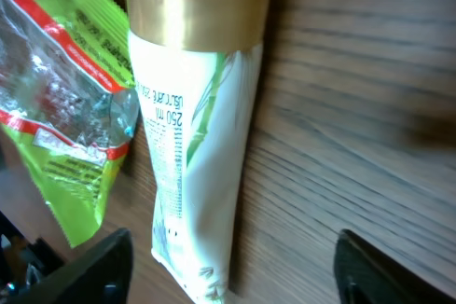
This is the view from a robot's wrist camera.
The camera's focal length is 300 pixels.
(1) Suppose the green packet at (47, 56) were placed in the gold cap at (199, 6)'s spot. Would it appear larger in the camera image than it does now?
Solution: yes
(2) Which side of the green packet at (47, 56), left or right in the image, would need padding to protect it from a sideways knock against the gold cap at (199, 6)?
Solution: right
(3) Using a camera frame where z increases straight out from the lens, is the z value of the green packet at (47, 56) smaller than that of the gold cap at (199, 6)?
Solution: no
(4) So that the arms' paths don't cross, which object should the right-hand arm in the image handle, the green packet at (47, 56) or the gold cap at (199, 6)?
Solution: the gold cap
